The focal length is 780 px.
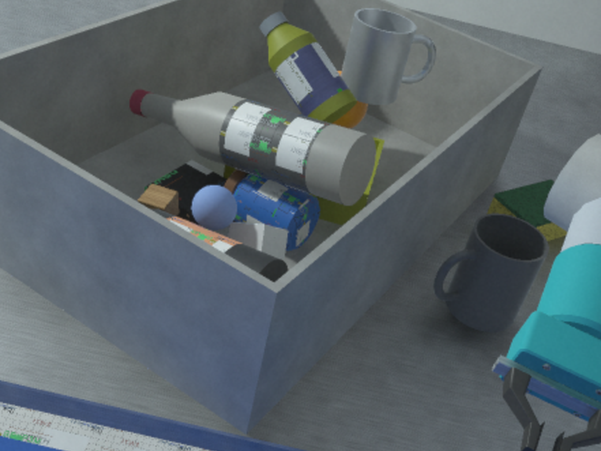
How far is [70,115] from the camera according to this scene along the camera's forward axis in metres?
0.895

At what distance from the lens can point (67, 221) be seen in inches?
26.99

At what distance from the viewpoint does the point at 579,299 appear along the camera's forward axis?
48.5cm

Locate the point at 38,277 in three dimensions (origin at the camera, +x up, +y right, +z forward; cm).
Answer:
(-5.0, -25.2, 75.4)

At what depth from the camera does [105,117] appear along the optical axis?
0.950 meters

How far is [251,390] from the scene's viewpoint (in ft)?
2.114

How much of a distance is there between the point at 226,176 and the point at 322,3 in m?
0.350

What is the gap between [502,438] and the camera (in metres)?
0.725

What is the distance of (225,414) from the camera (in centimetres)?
68.1

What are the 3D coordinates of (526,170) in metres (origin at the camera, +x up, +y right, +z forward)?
(0.079, 0.329, 1.136)

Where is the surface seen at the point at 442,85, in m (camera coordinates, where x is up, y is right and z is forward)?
(0.194, 0.196, 1.090)

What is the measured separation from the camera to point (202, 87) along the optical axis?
1098mm

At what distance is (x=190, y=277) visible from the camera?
24.58 inches
